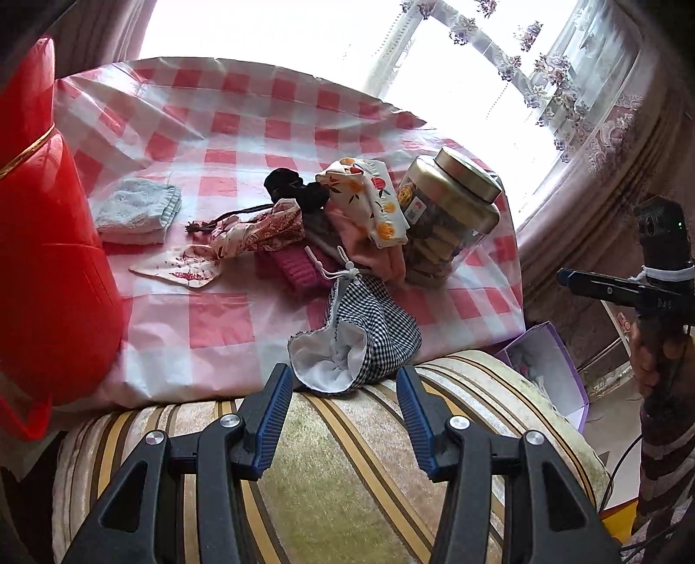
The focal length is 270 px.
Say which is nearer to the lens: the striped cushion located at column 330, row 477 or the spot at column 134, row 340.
the striped cushion located at column 330, row 477
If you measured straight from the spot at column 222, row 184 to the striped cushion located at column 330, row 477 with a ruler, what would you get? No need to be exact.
0.38 m
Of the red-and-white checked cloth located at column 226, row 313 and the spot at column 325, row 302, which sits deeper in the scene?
the spot at column 325, row 302
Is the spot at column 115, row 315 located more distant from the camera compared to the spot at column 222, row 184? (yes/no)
no
